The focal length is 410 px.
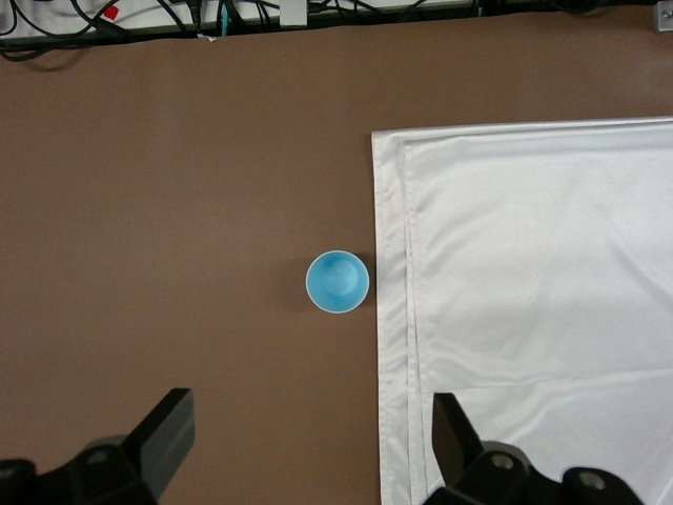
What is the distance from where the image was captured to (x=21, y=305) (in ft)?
1.929

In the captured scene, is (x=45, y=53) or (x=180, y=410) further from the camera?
(x=45, y=53)

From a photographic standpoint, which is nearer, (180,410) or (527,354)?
(180,410)

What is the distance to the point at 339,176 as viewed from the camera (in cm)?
57.6

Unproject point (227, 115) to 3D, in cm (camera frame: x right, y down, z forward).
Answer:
(-16.0, -20.2, 58.0)

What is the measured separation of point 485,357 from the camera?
572 millimetres

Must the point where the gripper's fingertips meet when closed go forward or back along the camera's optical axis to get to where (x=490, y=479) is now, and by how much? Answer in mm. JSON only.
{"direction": "back", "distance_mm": 67}

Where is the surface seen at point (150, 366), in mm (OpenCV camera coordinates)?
(-272, 158, 585)

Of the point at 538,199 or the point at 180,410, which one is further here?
the point at 538,199

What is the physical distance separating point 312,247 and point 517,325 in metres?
0.309

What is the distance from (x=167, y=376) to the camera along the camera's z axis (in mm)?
584

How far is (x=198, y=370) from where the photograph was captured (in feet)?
1.914

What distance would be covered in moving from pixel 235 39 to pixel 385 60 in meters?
0.217

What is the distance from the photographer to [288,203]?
57.9 cm

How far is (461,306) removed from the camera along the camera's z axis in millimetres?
572

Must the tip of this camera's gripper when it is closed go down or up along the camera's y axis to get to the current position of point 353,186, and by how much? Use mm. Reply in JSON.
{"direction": "up", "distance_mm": 161}

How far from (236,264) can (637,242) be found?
0.565 m

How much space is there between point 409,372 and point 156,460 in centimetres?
49.0

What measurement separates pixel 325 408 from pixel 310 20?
55.5 centimetres

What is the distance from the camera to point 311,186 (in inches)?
22.74

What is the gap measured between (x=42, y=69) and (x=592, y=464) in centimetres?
96.9

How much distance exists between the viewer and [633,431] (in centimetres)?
56.8

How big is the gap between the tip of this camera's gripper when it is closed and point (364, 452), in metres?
0.470

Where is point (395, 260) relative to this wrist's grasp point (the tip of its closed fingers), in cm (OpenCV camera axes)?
(8.9, -5.8, 41.0)

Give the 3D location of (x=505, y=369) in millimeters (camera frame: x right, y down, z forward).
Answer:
(233, 159, 571)
